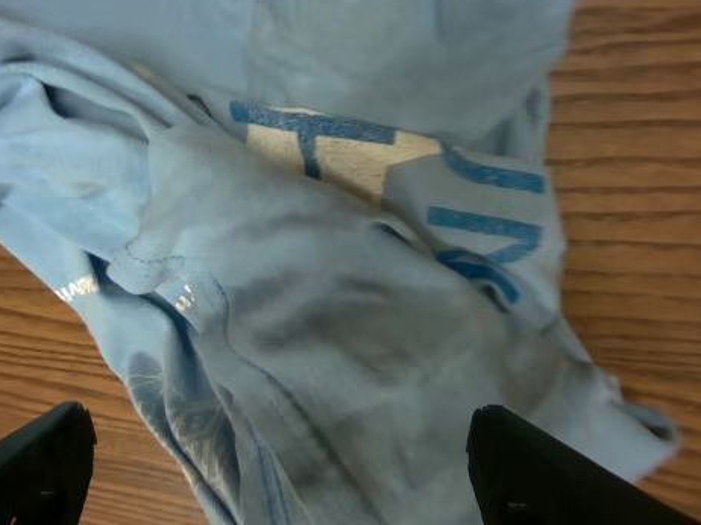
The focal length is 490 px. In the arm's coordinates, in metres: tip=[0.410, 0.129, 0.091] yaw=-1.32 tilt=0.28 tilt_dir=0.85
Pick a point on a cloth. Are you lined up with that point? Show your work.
Cloth: at (311, 320)
Where the gripper would land: (305, 343)
Offset right in the image ~ 0.001 m
Offset up in the image ~ 0.006 m
Image right, in the arm's axes = (cos(yaw), sin(yaw)) = (cos(-1.32), sin(-1.32)) = (0.248, -0.969)
Image up, in the arm's axes = (-sin(yaw), cos(yaw)) = (0.969, 0.248)
Move = offset right * image right + offset up * image up = 0.001 * (0.248, -0.969) + 0.006 * (0.969, 0.248) = (0.006, 0.001) m
Goal = tip + move = (0.410, 0.129) + (0.006, 0.001) = (0.416, 0.130) m
Length of the move = sqrt(0.006**2 + 0.001**2) = 0.006 m
Lined up (within 0.02 m)? 0.006 < 0.02, so yes
